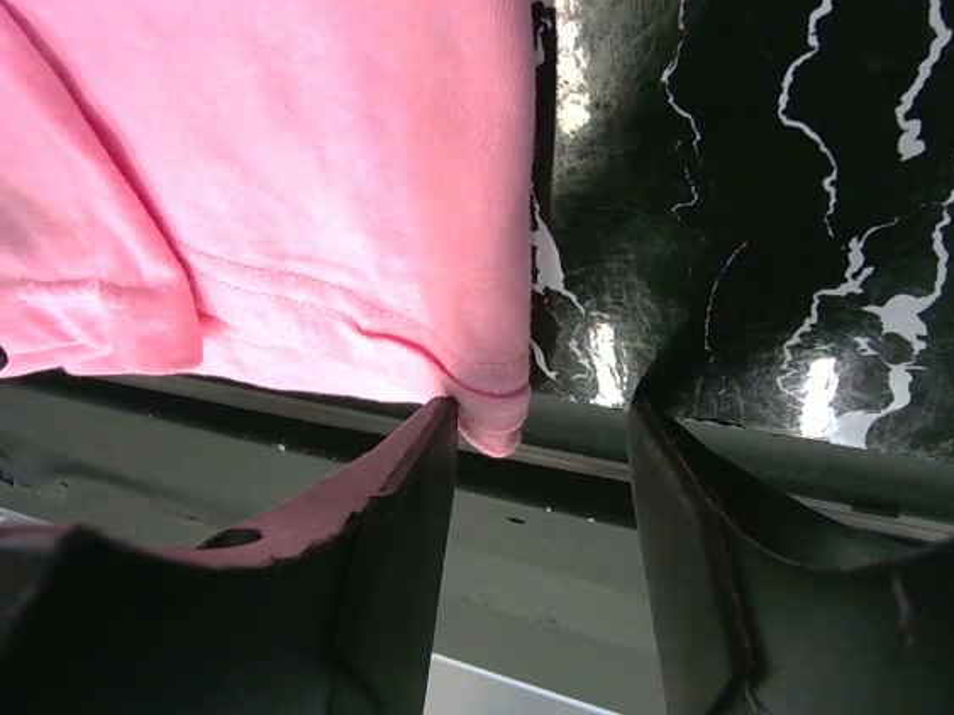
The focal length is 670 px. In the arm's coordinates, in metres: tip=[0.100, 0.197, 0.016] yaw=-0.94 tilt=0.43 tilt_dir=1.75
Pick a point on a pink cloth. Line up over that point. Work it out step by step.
Pink cloth: pixel (265, 114)
Spot straight below the gripper: (555, 390)
Error right in the image ~ -0.057 m
Error up in the image ~ 0.060 m
Image right, in the arm's axes = (cos(yaw), sin(yaw)) = (cos(-0.94), sin(-0.94)) = (0.590, -0.808)
Image up, in the arm's axes = (-sin(yaw), cos(yaw)) = (0.808, 0.590)
Move = error right * image right + error up * image up = -0.057 * (0.590, -0.808) + 0.060 * (0.808, 0.590) = (0.015, 0.081) m
Goal = tip + move = (0.100, 0.197) + (0.015, 0.081) = (0.115, 0.278) m
Distance to move = sqrt(0.015**2 + 0.081**2) = 0.082 m
Lined up before moving (within 0.02 m)? 0.082 >= 0.02, so no
